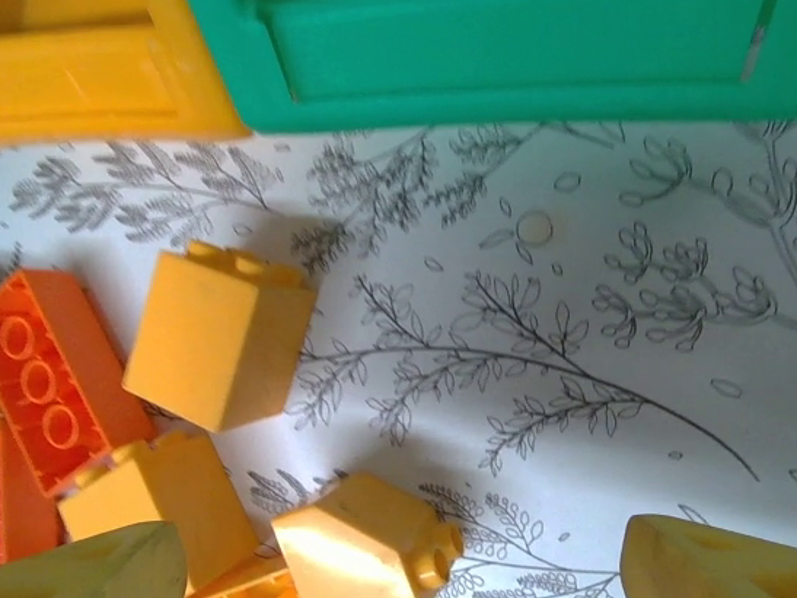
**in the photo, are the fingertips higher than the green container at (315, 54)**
No.

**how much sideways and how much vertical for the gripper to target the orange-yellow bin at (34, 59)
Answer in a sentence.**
Before approaching the orange-yellow bin at (34, 59), the arm must first move 0.091 m left and 0.073 m up.

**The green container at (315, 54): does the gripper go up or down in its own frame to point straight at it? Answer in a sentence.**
To aim directly at the green container at (315, 54), the end effector must shift, in its own frame, up.

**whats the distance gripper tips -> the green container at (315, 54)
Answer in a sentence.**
The gap from the gripper tips to the green container at (315, 54) is around 0.097 m.

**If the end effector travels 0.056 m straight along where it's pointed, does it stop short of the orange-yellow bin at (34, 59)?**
Yes.

